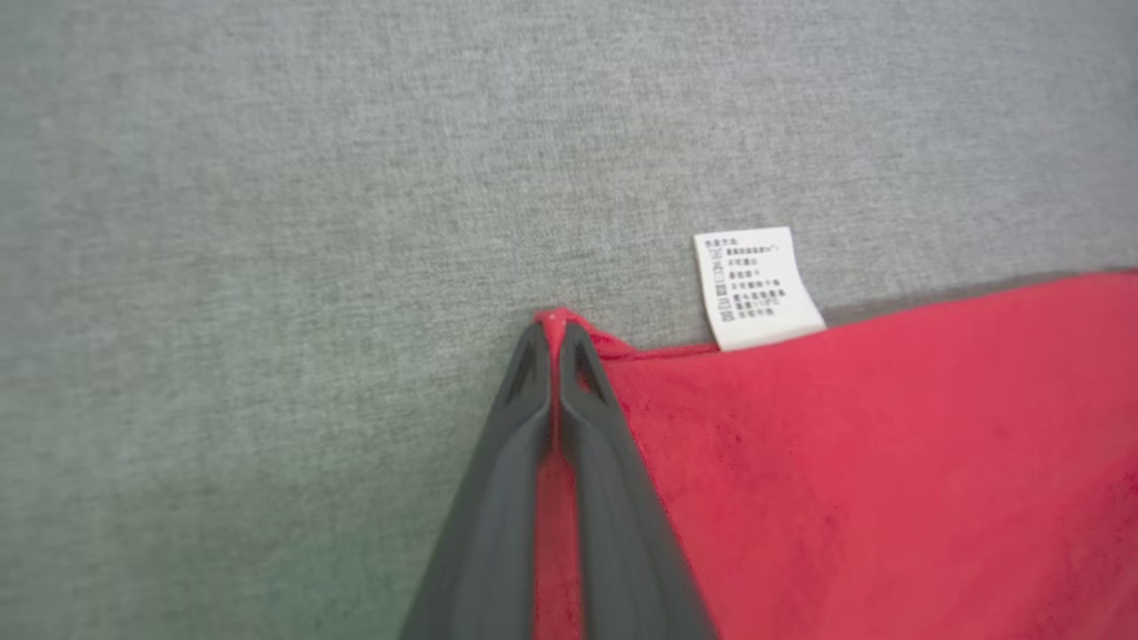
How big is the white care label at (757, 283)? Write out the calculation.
Actual span ≈ 2.9 cm
Endpoints: (747, 230), (770, 343)
Apparent span = √((770 - 747)² + (343 - 230)²) = 115 px
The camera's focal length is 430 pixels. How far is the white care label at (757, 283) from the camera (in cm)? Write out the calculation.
Depth = focal length × actual span / apparent span = 430 × 2.9 / 115 = 10.8 cm
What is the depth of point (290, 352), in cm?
9.0
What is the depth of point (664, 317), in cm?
10.3
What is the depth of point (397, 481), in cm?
9.1
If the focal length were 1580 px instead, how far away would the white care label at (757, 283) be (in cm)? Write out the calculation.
Depth = focal length × actual span / apparent span = 1580 × 2.9 / 115 = 39.8 cm
